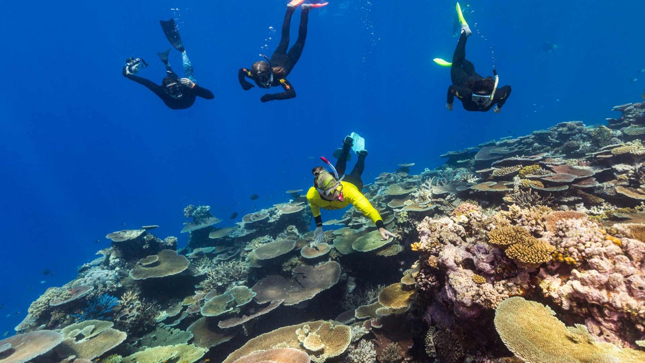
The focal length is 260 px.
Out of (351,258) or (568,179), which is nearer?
(568,179)

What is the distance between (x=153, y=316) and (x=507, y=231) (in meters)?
10.4

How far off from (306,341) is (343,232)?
4.68 m

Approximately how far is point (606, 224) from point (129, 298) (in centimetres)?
1267

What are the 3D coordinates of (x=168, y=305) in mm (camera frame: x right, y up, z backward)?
(-5726, -4601, -9633)

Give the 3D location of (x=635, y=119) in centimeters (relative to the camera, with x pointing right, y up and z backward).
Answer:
(1453, 287, -1203)

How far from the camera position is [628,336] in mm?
2639

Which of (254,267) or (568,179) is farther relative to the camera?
(254,267)

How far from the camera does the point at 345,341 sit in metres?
5.06

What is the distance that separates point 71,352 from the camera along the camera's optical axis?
21.1 feet

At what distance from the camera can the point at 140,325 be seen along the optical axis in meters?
8.38

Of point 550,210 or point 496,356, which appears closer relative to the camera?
point 496,356

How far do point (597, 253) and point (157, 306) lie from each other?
11578 millimetres

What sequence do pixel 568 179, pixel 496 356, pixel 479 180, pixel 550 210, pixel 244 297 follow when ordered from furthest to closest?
1. pixel 479 180
2. pixel 244 297
3. pixel 568 179
4. pixel 550 210
5. pixel 496 356

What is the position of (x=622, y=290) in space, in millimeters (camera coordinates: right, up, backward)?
(3170, -1149, -2740)

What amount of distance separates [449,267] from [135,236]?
1289cm

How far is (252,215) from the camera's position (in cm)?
1420

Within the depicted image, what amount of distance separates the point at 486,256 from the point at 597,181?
6180 millimetres

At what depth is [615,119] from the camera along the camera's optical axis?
1315cm

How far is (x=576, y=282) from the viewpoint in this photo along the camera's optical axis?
295 centimetres

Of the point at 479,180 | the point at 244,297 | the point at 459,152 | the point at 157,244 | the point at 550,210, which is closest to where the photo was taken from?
the point at 550,210

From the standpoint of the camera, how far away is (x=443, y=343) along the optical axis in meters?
3.89

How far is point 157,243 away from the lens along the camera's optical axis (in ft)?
40.4
